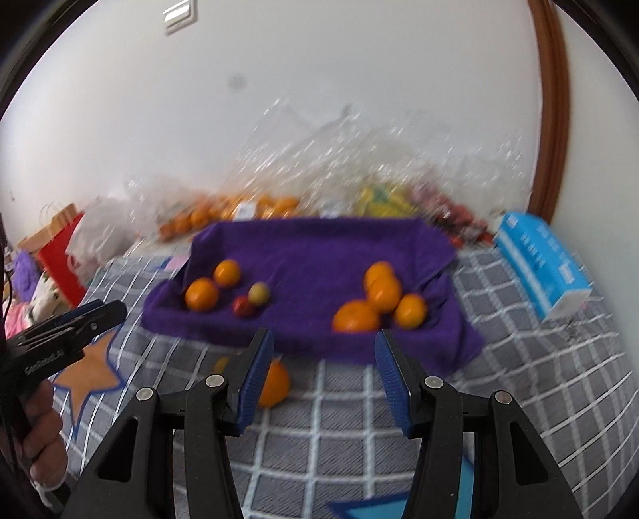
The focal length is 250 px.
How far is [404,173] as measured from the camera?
0.348 metres

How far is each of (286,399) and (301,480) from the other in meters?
0.075

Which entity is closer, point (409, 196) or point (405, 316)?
point (405, 316)

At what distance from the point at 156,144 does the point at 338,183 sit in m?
0.464

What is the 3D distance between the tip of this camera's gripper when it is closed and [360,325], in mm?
88

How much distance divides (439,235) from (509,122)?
0.357 meters

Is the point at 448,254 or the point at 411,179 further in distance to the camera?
the point at 411,179

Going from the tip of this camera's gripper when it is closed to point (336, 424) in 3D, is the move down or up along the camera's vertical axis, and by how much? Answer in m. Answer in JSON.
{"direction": "down", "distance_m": 0.085}

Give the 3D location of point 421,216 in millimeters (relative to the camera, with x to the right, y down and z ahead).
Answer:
(151, -86, 354)

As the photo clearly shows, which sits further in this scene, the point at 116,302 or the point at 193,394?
the point at 116,302

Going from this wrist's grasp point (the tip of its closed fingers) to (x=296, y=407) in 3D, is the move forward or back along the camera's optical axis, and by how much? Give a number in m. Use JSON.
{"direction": "forward", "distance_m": 0.057}

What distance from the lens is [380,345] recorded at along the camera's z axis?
105mm

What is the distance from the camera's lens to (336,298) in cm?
27.8

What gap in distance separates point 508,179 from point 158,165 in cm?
76.7

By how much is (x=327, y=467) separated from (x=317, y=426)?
3.7 cm

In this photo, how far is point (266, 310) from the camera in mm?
271

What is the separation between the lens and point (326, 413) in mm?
179

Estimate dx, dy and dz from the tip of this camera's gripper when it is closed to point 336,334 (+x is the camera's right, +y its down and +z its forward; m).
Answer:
(0.010, 0.016, 0.071)

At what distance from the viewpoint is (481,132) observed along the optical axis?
0.368 metres

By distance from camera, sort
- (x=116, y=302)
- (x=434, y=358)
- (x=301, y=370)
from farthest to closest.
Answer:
(x=301, y=370), (x=434, y=358), (x=116, y=302)

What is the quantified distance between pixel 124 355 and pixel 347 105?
1.740 ft

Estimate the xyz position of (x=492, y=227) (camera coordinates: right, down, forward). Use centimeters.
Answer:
(29.3, -7.8, 35.3)

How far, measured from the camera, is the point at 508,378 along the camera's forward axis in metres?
0.163

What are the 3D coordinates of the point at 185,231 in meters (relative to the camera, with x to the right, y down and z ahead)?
(-0.286, -0.083, 0.450)

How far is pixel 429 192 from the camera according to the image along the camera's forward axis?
0.362 metres

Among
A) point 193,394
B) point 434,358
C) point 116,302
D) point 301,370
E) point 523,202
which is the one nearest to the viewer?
point 193,394

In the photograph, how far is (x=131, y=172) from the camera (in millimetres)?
481
